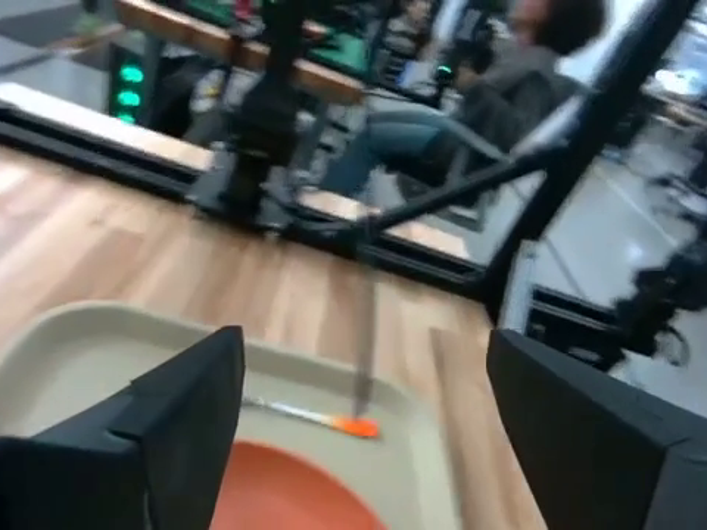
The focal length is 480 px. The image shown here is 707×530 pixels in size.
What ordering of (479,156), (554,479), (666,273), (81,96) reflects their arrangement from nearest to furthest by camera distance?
(554,479), (666,273), (479,156), (81,96)

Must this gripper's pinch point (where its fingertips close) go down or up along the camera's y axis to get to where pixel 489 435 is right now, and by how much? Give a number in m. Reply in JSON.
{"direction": "down", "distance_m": 0.149}

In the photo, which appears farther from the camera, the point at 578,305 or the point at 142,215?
the point at 578,305

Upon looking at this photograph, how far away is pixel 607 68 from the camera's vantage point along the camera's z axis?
522 millimetres

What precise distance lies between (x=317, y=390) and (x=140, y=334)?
16.6 centimetres

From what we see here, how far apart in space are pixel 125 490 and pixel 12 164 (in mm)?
650

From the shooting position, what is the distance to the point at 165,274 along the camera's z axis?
49.8 cm

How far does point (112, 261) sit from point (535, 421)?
490 millimetres

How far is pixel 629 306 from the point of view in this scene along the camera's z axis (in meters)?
0.715

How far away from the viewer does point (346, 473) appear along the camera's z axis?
383 millimetres

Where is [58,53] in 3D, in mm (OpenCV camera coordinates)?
(-1984, -1420, 3109)

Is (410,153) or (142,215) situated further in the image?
(410,153)

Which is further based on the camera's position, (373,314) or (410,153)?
(410,153)

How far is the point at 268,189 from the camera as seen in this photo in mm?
622

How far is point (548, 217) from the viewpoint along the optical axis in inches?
24.00

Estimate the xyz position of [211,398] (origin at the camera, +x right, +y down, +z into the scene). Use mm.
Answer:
(-25, 23, 81)

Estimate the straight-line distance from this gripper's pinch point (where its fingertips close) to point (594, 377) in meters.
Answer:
0.045

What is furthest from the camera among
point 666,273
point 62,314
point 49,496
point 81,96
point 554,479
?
point 81,96

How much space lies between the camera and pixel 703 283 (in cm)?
64.1

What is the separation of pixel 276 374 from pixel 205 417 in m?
0.367

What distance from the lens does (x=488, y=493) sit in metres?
0.416

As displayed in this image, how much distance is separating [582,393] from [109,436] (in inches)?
2.69

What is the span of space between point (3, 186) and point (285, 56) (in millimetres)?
350

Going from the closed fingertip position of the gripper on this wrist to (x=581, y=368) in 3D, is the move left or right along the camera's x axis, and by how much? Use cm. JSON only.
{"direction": "right", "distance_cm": 3.4}

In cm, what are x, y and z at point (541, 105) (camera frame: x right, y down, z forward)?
(73.7, -62.9, 190.2)

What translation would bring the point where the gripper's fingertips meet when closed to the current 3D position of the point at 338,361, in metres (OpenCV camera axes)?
(-0.021, 0.072, 0.345)

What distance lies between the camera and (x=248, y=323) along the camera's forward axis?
1.587 feet
